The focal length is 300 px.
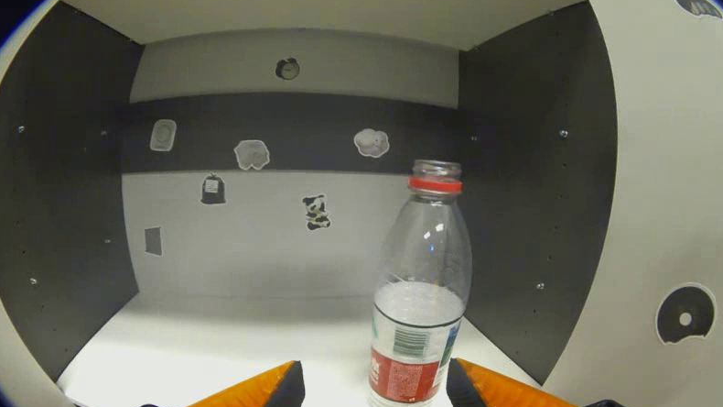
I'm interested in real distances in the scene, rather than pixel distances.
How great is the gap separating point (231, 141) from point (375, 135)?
0.658ft

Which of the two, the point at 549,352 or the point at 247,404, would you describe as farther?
the point at 549,352

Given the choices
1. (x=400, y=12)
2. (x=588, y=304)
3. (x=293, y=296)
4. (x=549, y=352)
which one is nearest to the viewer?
(x=588, y=304)

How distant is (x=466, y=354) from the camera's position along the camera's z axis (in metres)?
0.276

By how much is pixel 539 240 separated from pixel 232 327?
37.5 centimetres

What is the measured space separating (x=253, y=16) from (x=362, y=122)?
9.46 inches

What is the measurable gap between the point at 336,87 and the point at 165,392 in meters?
0.455

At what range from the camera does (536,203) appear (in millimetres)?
254

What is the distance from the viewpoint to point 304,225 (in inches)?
16.10

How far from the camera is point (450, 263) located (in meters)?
0.153

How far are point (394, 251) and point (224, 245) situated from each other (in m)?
0.316

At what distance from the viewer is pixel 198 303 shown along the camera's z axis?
366 mm

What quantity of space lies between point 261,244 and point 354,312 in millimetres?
174

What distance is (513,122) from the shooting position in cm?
28.7

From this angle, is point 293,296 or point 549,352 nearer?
point 549,352

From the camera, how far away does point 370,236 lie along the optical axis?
430 millimetres

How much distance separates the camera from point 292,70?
14.28 inches

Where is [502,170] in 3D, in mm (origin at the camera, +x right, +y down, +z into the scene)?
(163, -45, 311)

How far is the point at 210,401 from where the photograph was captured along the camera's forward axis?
0.267ft

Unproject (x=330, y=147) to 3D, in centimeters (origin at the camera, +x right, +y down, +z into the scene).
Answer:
(-4.2, -8.8, 39.3)

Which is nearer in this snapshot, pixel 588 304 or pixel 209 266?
pixel 588 304

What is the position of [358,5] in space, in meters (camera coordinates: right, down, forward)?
(-0.008, -0.278, 0.283)

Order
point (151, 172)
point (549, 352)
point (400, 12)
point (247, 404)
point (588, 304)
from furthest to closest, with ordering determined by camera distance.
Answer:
point (151, 172) → point (400, 12) → point (549, 352) → point (588, 304) → point (247, 404)
